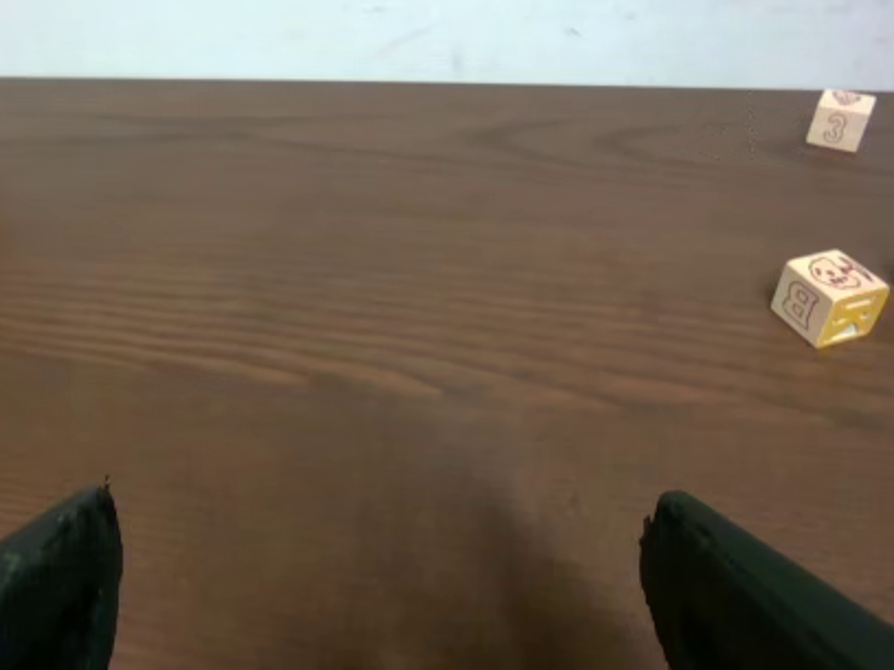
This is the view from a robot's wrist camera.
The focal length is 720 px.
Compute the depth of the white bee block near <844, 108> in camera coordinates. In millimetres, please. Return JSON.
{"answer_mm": 452}

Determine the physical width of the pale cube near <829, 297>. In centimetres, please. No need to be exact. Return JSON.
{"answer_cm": 5}

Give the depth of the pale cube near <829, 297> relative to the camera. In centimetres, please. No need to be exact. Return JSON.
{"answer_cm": 31}

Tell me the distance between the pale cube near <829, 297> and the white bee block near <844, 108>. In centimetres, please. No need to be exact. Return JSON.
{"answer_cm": 21}

